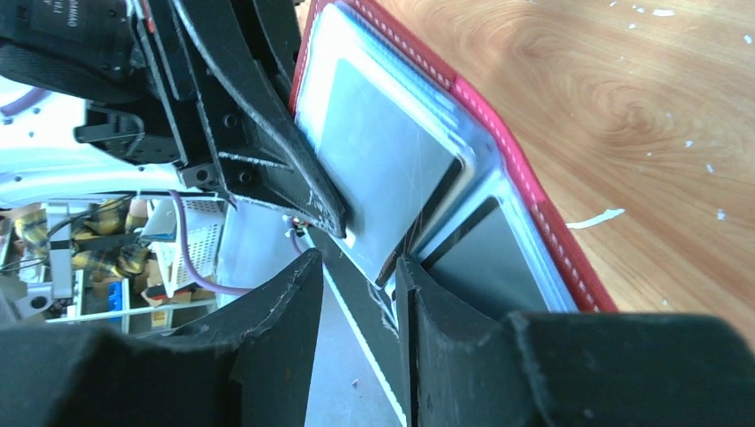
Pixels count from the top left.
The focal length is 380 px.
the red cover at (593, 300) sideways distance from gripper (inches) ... right 2.3
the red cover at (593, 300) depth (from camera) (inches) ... 3.5
